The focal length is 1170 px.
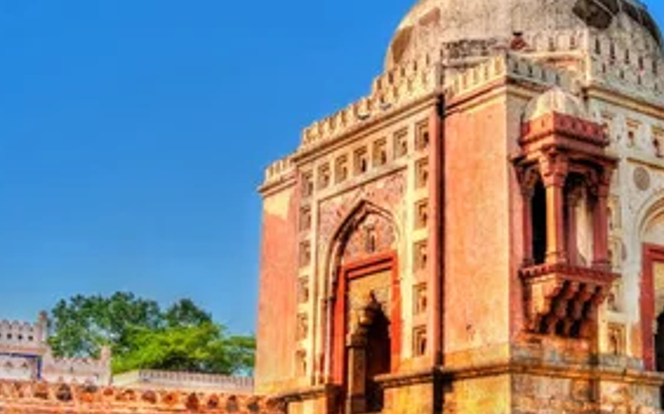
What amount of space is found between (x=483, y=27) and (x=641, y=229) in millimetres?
5359

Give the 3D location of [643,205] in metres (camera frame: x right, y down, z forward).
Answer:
(5.48, -0.03, 20.18)

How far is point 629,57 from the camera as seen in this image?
21.6 meters

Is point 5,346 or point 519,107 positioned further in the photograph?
point 5,346

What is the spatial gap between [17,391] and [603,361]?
1034cm

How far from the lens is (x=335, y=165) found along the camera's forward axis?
23.4 m

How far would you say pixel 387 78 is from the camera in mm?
23394

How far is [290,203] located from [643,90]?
795 centimetres

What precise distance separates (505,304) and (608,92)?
4.79 meters

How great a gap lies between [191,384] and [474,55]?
1740cm

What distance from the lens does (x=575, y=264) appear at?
18.0 m

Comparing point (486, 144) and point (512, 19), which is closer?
point (486, 144)

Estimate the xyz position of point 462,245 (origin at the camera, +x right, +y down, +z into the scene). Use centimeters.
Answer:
(216, 64, 1922)

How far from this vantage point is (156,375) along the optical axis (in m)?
36.3

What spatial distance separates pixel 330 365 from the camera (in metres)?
22.4

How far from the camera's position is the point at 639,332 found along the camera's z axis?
1938 centimetres

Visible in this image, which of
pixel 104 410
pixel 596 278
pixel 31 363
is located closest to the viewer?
pixel 596 278

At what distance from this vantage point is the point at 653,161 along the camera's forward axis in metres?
20.6

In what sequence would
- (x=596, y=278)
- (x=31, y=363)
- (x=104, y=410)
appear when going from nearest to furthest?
(x=596, y=278), (x=104, y=410), (x=31, y=363)

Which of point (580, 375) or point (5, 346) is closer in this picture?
point (580, 375)

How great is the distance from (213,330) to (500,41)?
3237 centimetres

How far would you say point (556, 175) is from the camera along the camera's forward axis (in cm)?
1799

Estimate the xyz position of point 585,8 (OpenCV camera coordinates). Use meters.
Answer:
(4.98, -3.92, 22.76)
